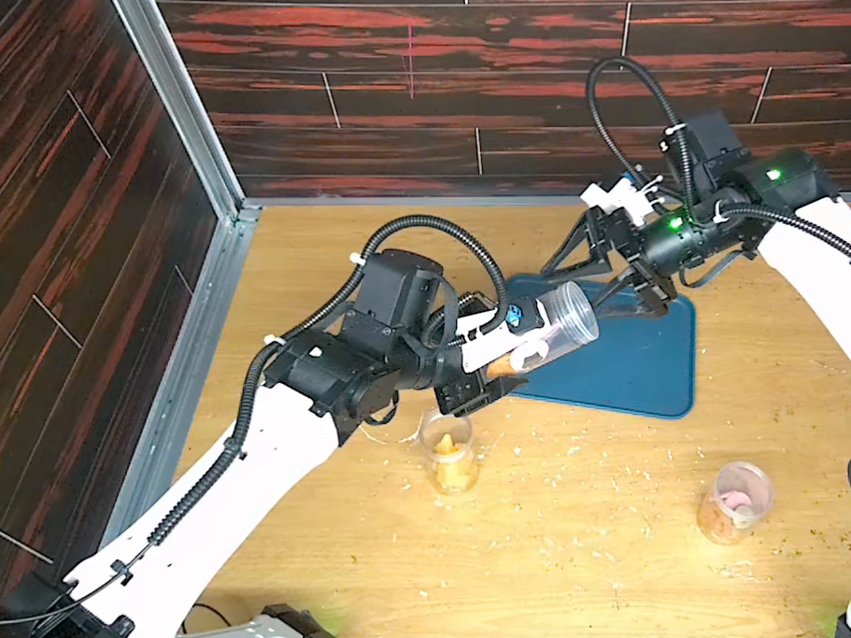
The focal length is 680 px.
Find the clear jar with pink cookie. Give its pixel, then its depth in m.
(740, 503), 0.837 m
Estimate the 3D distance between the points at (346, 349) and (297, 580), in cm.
44.2
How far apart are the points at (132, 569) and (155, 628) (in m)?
0.038
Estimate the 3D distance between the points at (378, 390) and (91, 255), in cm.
55.1
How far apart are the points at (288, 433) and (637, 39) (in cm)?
75.0
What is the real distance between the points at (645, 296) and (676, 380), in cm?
35.0
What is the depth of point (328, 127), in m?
1.120
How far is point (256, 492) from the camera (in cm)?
50.5
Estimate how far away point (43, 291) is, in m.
0.790
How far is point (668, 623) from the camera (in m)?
0.801
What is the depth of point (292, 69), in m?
1.028
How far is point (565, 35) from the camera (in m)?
0.982
